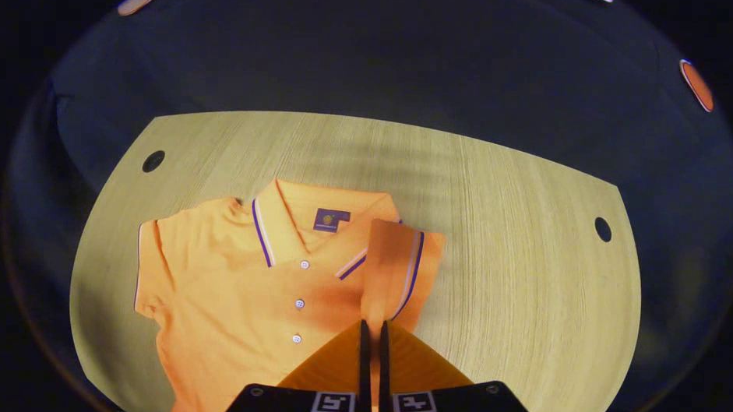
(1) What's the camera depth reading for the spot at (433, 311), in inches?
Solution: 9 inches.
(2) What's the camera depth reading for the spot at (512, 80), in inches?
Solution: 10 inches.
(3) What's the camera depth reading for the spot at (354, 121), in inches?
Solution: 15 inches.
